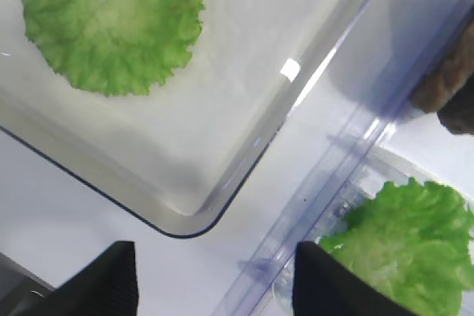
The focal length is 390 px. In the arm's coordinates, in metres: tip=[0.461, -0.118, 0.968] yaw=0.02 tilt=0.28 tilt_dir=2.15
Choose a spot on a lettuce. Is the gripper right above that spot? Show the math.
Lettuce: at (115, 47)
Going straight down, the gripper lands at: (249, 185)
Gap right in the picture ≈ -0.084 m
Gap up in the picture ≈ 0.090 m
Picture right, in the arm's axes = (cos(yaw), sin(yaw)) = (cos(0.02), sin(0.02)) = (1.000, 0.020)
Picture up, in the arm's axes = (-sin(yaw), cos(yaw)) = (-0.020, 1.000)
Move = gap right × picture right + gap up × picture up = -0.084 × (1.000, 0.020) + 0.090 × (-0.020, 1.000) = (-0.086, 0.088) m
Target = tip + move = (0.461, -0.118) + (-0.086, 0.088) = (0.375, -0.030) m
Length of the move = √((-0.086)² + 0.088²) = 0.123 m
Lined up (within 0.02 m)? 0.123 ≥ 0.02, so no
